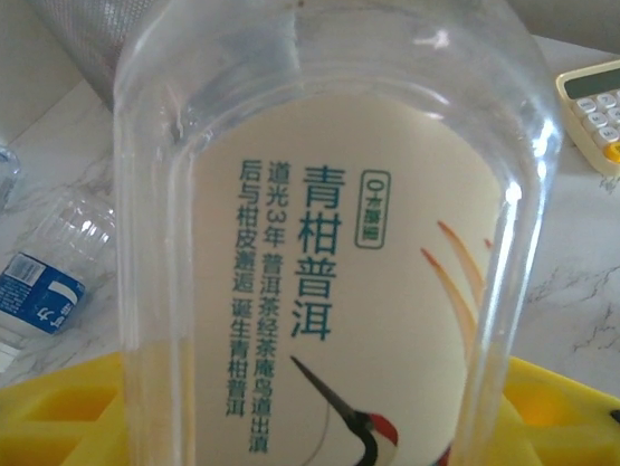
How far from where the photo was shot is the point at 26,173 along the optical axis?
0.484 metres

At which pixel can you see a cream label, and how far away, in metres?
(316, 327), 0.058 metres

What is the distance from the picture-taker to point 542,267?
0.364 meters

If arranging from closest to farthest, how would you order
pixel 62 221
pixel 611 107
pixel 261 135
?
1. pixel 261 135
2. pixel 611 107
3. pixel 62 221

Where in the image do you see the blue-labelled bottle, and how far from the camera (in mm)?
(35, 300), 340 mm

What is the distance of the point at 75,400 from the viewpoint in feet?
0.219

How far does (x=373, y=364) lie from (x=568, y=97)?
1.509 feet

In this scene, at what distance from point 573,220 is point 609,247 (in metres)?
0.034

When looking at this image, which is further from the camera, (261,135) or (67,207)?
(67,207)

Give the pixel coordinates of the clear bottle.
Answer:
(327, 238)

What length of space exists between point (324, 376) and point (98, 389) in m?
0.038

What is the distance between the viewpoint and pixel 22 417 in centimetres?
6.0

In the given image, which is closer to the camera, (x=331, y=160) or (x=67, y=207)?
(x=331, y=160)

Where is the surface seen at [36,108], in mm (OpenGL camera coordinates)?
(-340, 154, -523)

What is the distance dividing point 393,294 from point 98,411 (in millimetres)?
51

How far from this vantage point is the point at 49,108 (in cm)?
53.6

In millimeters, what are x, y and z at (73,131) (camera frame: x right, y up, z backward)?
(-285, 122, -510)

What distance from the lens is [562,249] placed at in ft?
1.214

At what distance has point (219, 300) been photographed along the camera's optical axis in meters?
0.058

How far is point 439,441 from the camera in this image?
0.060 meters
